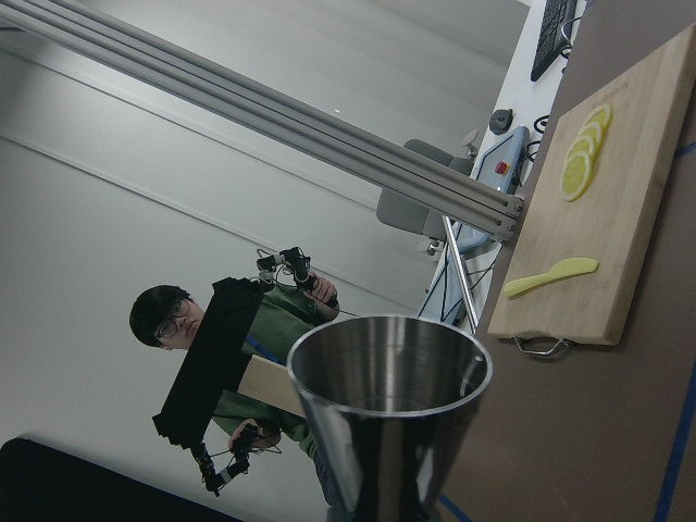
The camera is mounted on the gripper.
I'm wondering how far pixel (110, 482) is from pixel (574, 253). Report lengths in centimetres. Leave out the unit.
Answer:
240
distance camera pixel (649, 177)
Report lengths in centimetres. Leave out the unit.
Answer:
46
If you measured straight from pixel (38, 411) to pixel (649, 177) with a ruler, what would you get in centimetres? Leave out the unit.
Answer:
267
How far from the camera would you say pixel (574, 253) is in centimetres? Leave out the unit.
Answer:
53
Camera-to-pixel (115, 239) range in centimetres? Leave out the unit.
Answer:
251
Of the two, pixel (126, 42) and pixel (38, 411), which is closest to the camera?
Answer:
pixel (126, 42)
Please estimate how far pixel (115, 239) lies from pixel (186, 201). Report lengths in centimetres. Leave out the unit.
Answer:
39
